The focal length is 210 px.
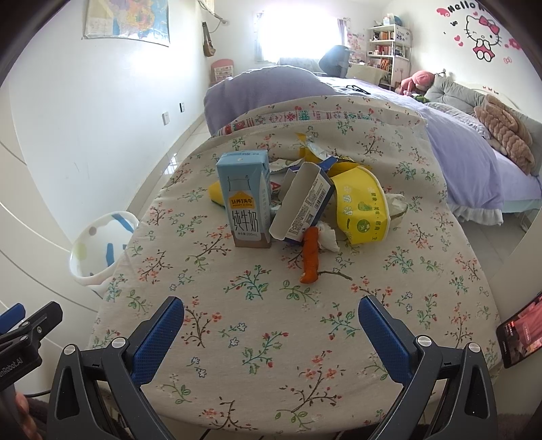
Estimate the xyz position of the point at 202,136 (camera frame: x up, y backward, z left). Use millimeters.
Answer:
(869, -1574, 603)

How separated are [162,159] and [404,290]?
137.9 centimetres

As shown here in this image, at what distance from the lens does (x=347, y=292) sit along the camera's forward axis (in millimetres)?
222

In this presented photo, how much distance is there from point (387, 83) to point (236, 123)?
3.117 metres

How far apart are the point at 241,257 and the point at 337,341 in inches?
5.99

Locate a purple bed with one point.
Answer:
(457,142)

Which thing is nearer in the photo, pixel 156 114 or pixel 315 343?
pixel 315 343

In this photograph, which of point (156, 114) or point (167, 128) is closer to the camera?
point (156, 114)

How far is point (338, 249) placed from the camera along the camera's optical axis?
25.3cm

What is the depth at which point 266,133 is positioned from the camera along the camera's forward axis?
1.122 ft

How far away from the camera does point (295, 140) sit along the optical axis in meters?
0.336

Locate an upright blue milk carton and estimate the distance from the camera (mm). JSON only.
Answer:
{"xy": [246, 200], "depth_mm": 219}

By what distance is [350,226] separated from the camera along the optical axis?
242 millimetres

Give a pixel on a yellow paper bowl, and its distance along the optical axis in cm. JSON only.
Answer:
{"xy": [364, 206], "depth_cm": 24.2}

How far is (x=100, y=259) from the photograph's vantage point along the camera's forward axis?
381 millimetres

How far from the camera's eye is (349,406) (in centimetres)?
13.6

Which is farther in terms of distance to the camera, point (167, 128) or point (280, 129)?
point (167, 128)

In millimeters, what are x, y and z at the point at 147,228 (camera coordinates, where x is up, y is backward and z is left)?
(16, -304, 209)

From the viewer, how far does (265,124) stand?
343 millimetres

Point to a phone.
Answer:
[520,330]

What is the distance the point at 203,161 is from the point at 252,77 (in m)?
0.207

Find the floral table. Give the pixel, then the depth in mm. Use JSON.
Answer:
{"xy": [271, 332], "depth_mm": 195}

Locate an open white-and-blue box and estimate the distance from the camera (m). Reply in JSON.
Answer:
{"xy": [301, 206], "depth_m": 0.221}
